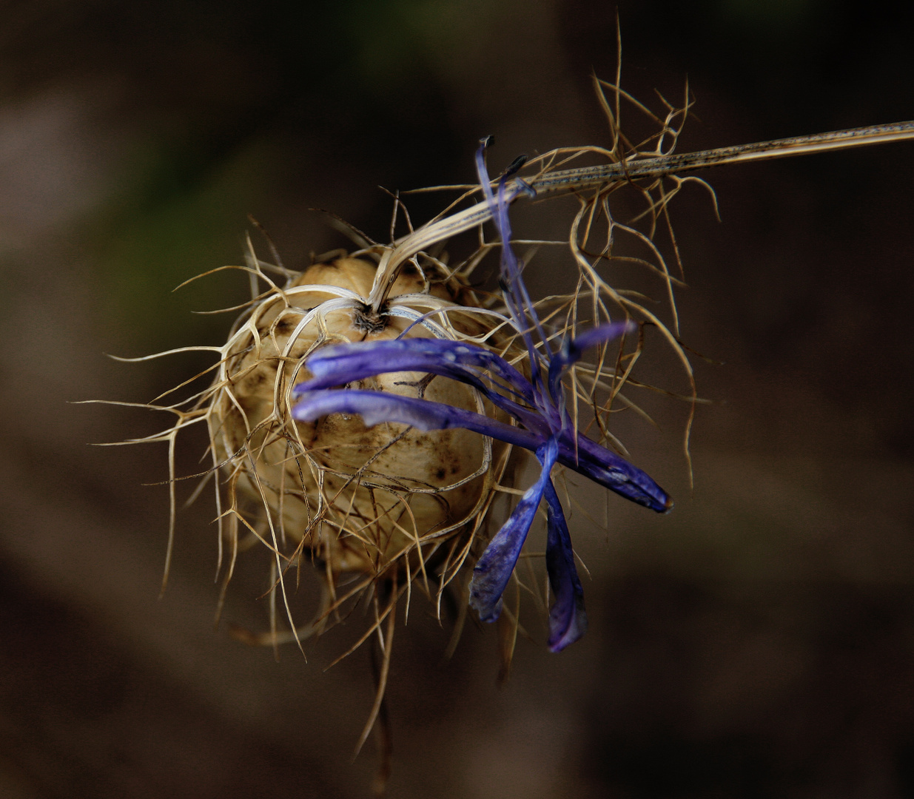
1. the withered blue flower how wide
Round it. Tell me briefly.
2 cm wide.
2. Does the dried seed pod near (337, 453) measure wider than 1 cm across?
yes
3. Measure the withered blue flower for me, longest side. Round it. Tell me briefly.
Maybe 3 cm.
